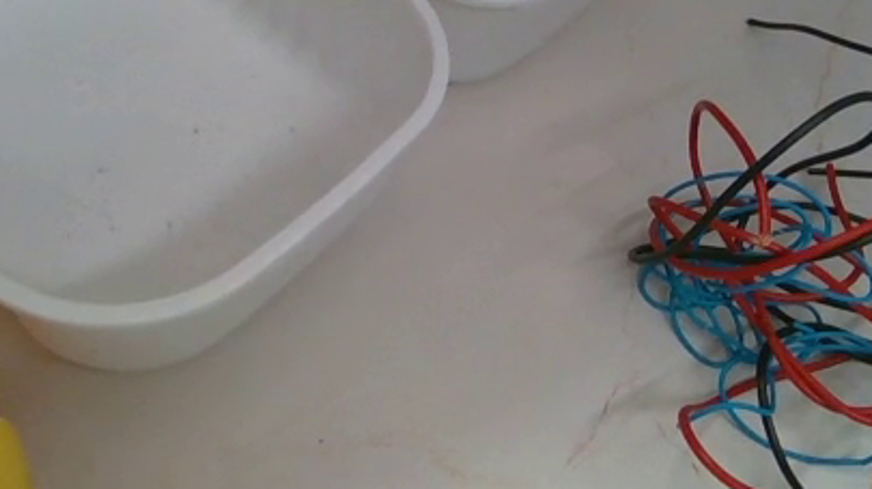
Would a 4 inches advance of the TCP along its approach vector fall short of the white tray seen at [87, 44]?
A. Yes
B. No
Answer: A.
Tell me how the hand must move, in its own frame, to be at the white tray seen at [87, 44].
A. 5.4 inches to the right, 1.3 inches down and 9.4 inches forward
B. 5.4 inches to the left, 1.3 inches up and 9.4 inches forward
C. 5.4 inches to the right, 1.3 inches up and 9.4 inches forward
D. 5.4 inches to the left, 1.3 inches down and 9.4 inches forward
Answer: D.
